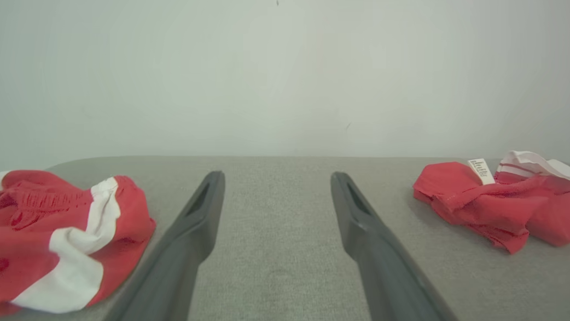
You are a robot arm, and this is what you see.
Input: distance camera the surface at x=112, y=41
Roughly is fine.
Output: 49 centimetres from the camera.
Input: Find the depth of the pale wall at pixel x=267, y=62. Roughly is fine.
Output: 55 centimetres or so.
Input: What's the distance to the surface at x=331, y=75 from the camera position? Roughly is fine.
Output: Looks like 58 centimetres.
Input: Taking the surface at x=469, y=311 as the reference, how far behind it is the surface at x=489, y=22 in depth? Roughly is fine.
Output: Depth difference is 37 centimetres.
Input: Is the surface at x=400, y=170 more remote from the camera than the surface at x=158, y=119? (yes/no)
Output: No.
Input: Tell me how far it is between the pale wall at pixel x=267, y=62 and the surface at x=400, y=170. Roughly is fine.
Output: approx 33 centimetres
